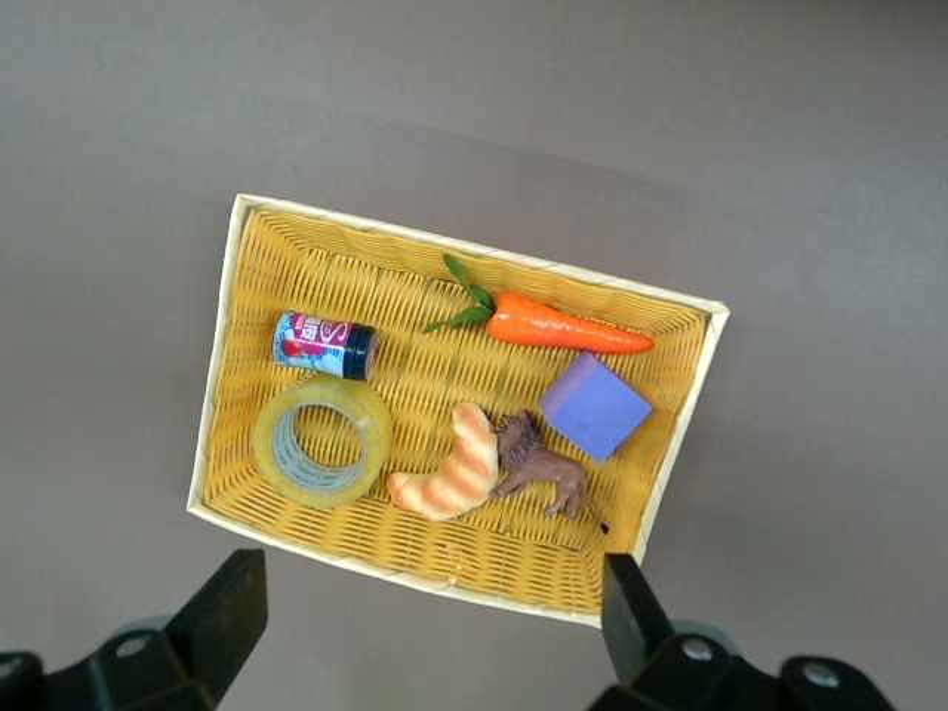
The yellow basket near (331,265) less wide than 20 centimetres? Format: JSON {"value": false}
How wide is the tape near (314,485), for grasping purposes (centimetres)? A rough figure will do. Format: JSON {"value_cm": 11}
distance from camera to the carrot near (519,319) (centimetres)? A rough figure will do. Format: JSON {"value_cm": 47}
